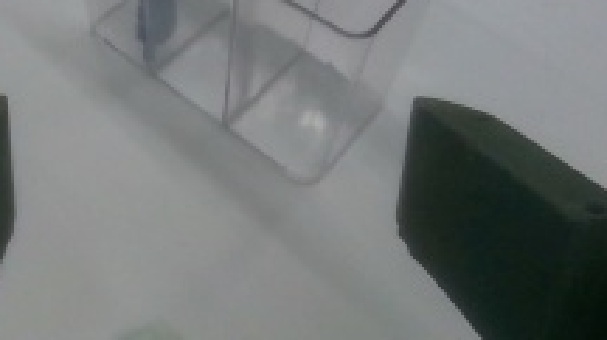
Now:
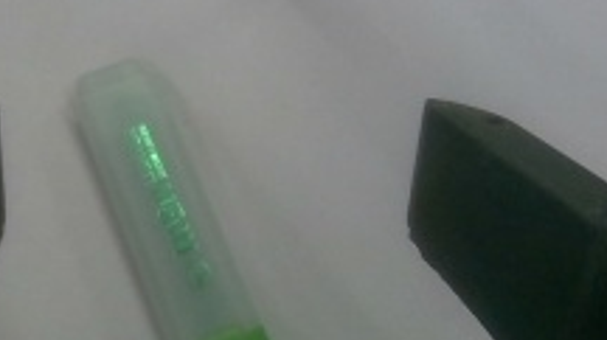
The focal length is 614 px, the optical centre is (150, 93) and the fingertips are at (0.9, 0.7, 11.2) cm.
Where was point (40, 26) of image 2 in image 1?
[61, 294]
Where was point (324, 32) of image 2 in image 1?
[321, 274]
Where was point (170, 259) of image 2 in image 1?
out of view
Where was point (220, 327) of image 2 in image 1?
out of view
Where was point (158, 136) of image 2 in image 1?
out of view
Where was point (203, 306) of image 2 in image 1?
out of view
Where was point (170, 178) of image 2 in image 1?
out of view
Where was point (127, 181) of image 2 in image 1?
out of view
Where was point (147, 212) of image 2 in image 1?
out of view
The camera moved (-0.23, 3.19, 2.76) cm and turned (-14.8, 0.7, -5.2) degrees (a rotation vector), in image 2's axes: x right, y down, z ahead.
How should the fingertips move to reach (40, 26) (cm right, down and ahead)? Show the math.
Match in image 1: (61, 294)
Lens distortion: small
Without the rotation = (61, 294) rotated by (14.8, -0.7, 5.2) degrees = (48, 120)
Disparity in y = 120 - 26 = 94 px
Pixels from centre = 120 - 93 = 27 px
Depth = (focal length * move down - pixels from centre * move ahead) / disparity = (614 * 3.19 - 27 * 2.76) / 94 = (1958.66 - 74.52) / 94 = 1884.14 / 94 = 20.0 cm
Right of the camera = (x - centre x) * depth / focal length = (40 - 150) * 20.0 / 614 = -3.6 cm
Down from the camera = (y - centre y) * depth / focal length = (26 - 93) * 20.0 / 614 = -2.2 cm
From the fingertips = (right, down, depth) - fingertips = (-3.6, -2.2, 20.0) - (0.9, 0.7, 11.2) = (-4.5, -2.9, 8.8) cm
Between the fingers? no
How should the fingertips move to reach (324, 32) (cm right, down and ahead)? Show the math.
Match in image 1: (321, 274)
Lens distortion: small
Without the rotation = (321, 274) rotated by (14.8, -0.7, 5.2) degrees = (296, 124)
Disparity in y = 124 - 32 = 92 px
Pixels from centre = 124 - 93 = 31 px
Depth = (focal length * move down - pixels from centre * move ahead) / disparity = (614 * 3.19 - 31 * 2.76) / 92 = (1958.66 - 85.56) / 92 = 1873.1 / 92 = 20.4 cm
Right of the camera = (x - centre x) * depth / focal length = (324 - 150) * 20.4 / 614 = 5.8 cm
Down from the camera = (y - centre y) * depth / focal length = (32 - 93) * 20.4 / 614 = -2.0 cm
From the fingertips = (right, down, depth) - fingertips = (5.8, -2.0, 20.4) - (0.9, 0.7, 11.2) = (4.9, -2.7, 9.2) cm
Between the fingers? no
